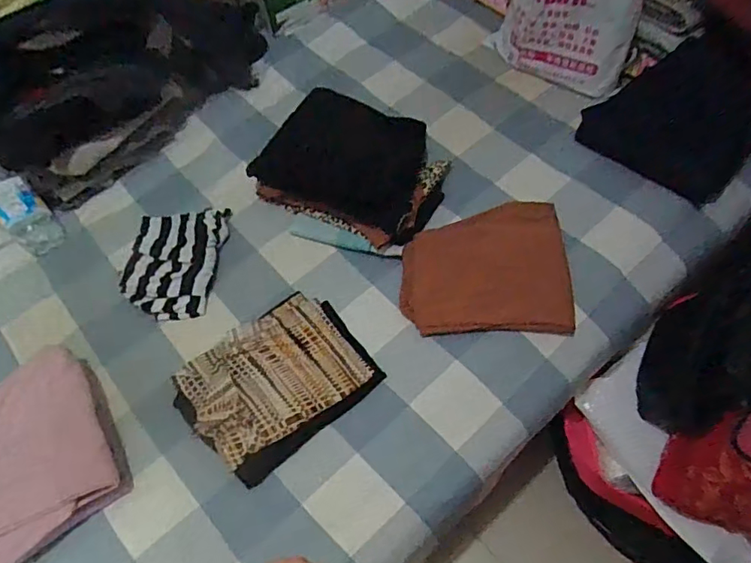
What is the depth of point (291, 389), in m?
0.785
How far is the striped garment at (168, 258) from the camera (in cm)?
91.3
